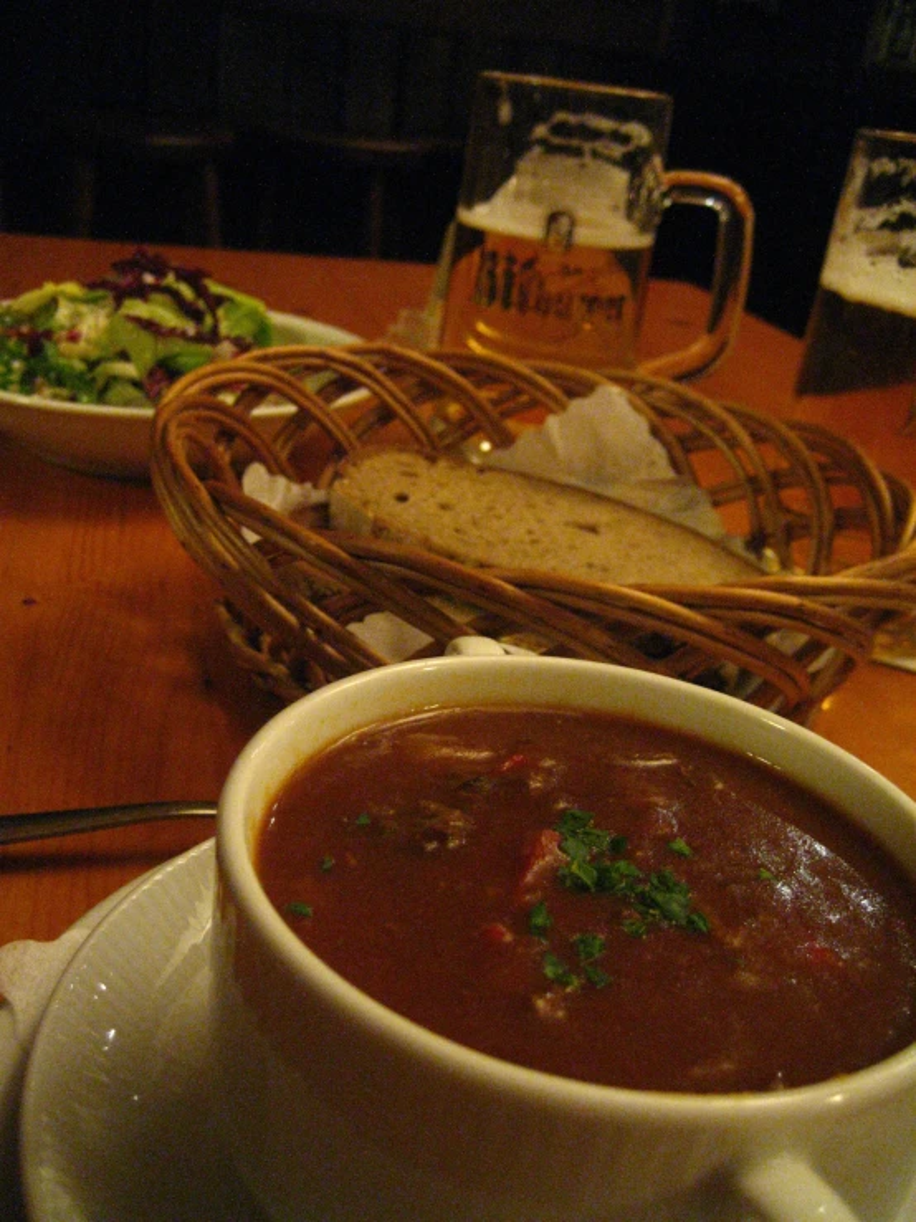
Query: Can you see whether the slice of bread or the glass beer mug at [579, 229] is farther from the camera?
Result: the glass beer mug
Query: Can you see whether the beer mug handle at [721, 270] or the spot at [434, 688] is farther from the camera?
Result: the beer mug handle at [721, 270]
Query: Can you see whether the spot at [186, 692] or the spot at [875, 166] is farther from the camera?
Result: the spot at [875, 166]
